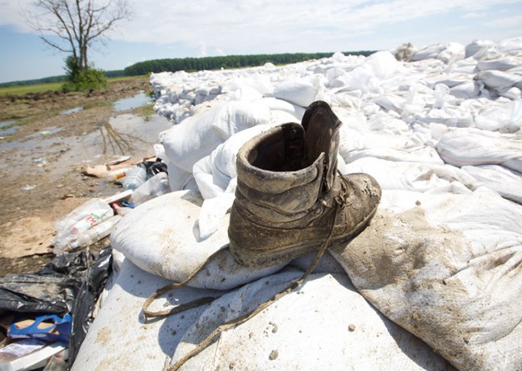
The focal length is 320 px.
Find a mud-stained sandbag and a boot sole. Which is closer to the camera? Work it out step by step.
Mud-stained sandbag: at (181, 244), depth ≈ 64.8 cm
Boot sole: at (292, 250), depth ≈ 57.1 cm
Comparison: 57.1 < 64.8
Closer: boot sole
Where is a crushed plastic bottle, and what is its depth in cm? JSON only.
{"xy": [79, 222], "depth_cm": 117.9}
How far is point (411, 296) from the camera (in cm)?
50.3
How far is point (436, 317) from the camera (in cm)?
47.6
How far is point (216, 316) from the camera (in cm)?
55.1
